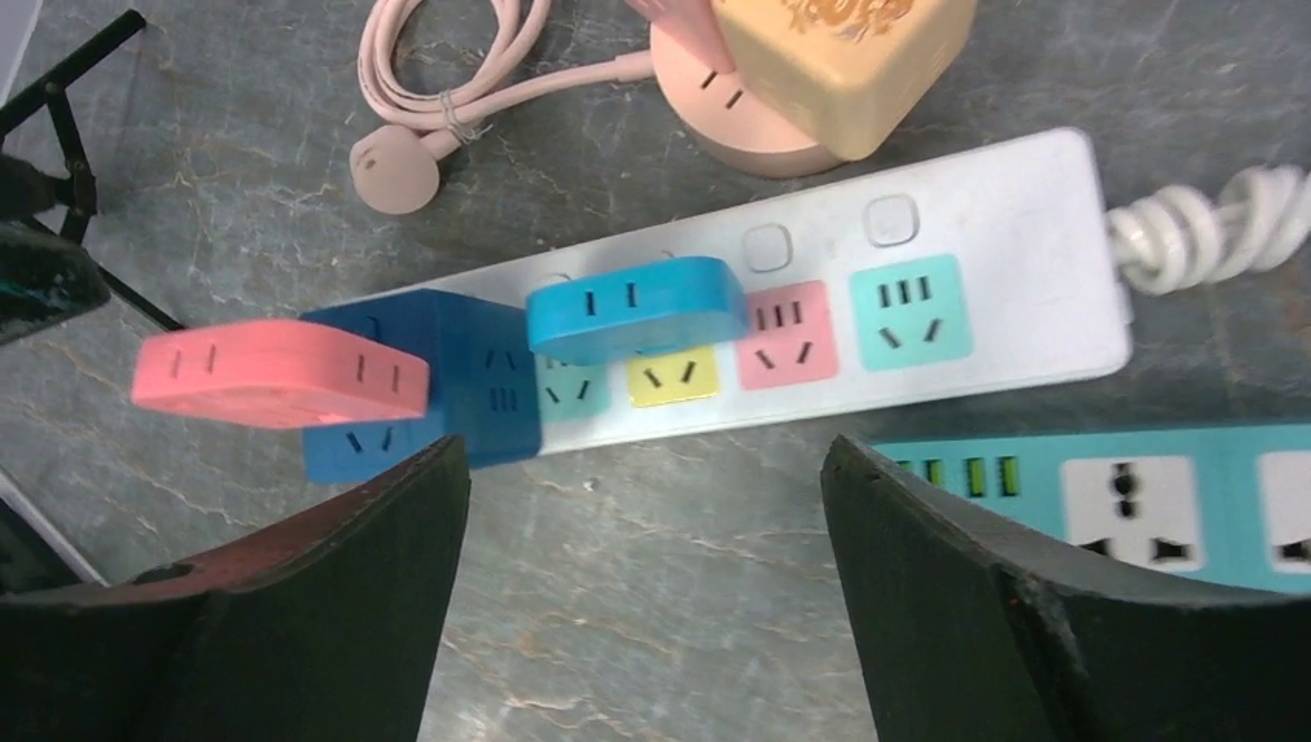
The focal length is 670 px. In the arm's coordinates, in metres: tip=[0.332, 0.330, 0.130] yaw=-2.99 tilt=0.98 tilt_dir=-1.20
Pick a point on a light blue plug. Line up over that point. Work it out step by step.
Light blue plug: pixel (637, 306)
Going straight down, the gripper lands at: (729, 434)
Gap right in the image ≈ -0.013 m
Gap up in the image ≈ 0.037 m
Image right, in the arm's axes = (cos(yaw), sin(yaw)) = (cos(-2.99), sin(-2.99)) = (-0.989, -0.151)
Image up, in the arm's axes = (-sin(yaw), cos(yaw)) = (0.151, -0.989)
Move = gap right · image right + gap up · image up = -0.013 · (-0.989, -0.151) + 0.037 · (0.151, -0.989) = (0.018, -0.035) m
Target = tip + move = (0.332, 0.330) + (0.018, -0.035) = (0.350, 0.295) m
Length of the move = √(0.018² + (-0.035)²) = 0.039 m
Lined up already (within 0.02 m)? 0.039 ≥ 0.02, so no
